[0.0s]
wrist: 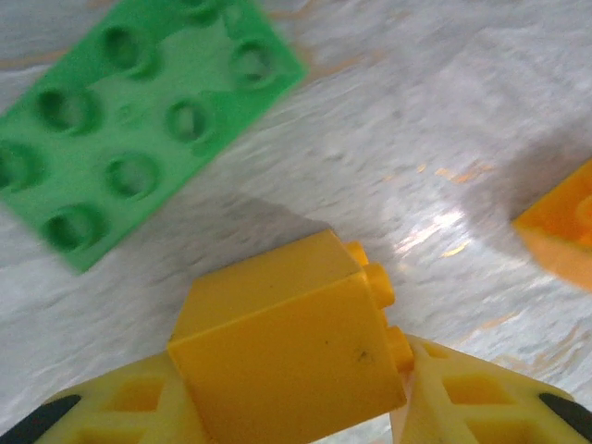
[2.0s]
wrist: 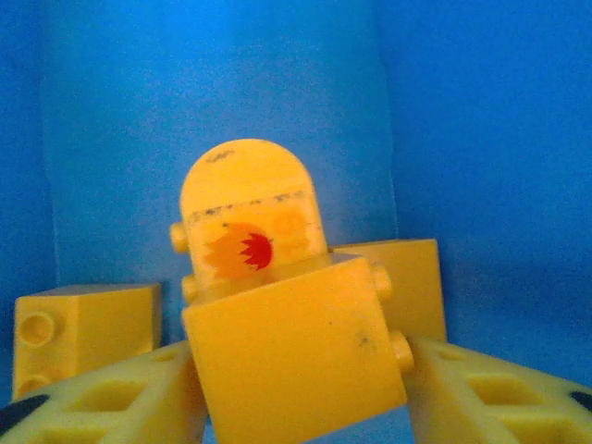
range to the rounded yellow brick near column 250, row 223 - 103 millimeters
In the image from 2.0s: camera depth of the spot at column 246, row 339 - 70 millimeters
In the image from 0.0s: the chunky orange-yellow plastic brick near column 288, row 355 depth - 67 millimeters
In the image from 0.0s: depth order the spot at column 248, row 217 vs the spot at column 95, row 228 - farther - the spot at column 248, row 217
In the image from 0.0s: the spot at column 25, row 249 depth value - 92 millimeters
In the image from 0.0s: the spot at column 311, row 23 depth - 86 millimeters
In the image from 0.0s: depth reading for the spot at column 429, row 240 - 101 millimeters
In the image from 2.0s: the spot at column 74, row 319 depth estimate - 99 millimeters
